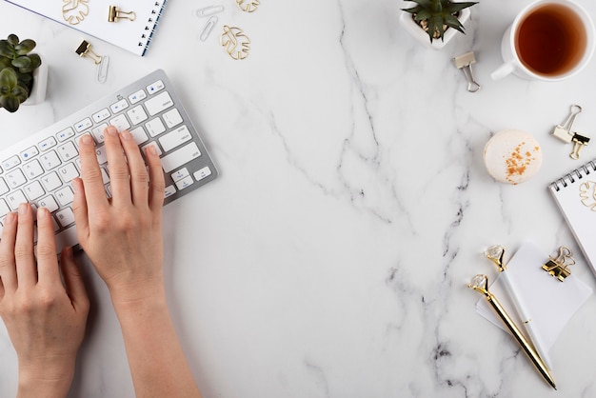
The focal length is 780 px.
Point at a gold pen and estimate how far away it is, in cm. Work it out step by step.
Location: (507, 321)
Edge pixels: (474, 276), (556, 388)
Size in pixels = sqrt((556 - 474)^2 + (388 - 276)^2) = 139 px
Real size: about 13.2 cm
Depth = focal length * real size / size in pixels = 780 * 13.2 / 139 = 74.1 cm
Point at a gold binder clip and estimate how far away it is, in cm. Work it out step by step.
Location: (560, 264)
Edge pixels: (552, 275), (569, 249)
Size in pixels = sqrt((569 - 552)^2 + (275 - 249)^2) = 31 px
Real size: about 2.9 cm
Depth = focal length * real size / size in pixels = 780 * 2.9 / 31 = 73.0 cm
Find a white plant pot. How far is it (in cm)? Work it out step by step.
Location: (425, 35)
Edge pixels: (406, 29), (465, 26)
Size in pixels = sqrt((465 - 406)^2 + (29 - 26)^2) = 59 px
Real size: about 5.3 cm
Depth = focal length * real size / size in pixels = 780 * 5.3 / 59 = 70.1 cm
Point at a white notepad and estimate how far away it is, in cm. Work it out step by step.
Location: (537, 294)
Edge pixels: (486, 266), (576, 310)
Size in pixels = sqrt((576 - 486)^2 + (310 - 266)^2) = 100 px
Real size: about 9.6 cm
Depth = focal length * real size / size in pixels = 780 * 9.6 / 100 = 74.9 cm
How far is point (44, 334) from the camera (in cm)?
70.9
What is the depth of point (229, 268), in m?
0.740
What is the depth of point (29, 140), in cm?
70.9
